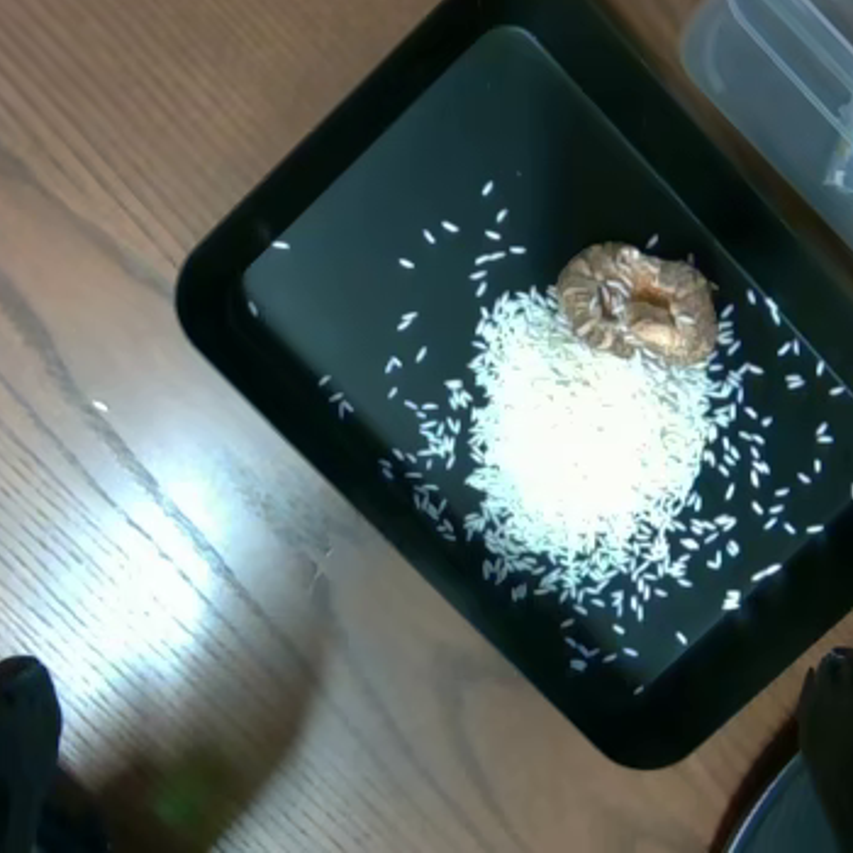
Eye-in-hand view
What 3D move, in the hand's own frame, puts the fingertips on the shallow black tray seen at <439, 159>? 0.003 m to the right, then 0.025 m up, then 0.258 m forward
